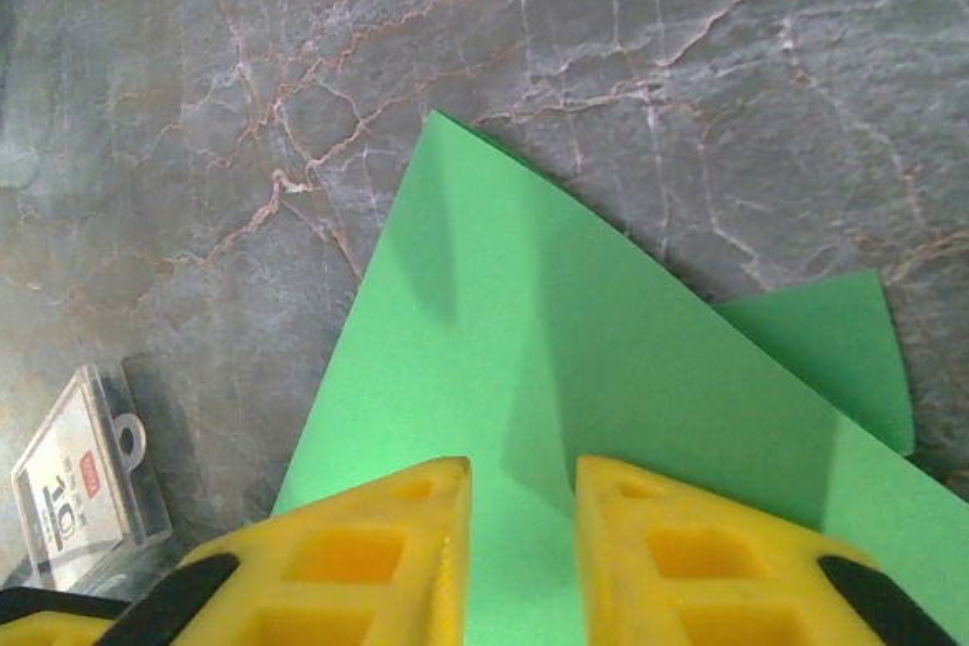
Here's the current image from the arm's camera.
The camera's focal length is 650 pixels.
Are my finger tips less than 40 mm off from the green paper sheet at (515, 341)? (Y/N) Y
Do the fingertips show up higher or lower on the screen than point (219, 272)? lower
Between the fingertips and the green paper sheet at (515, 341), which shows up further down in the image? the fingertips
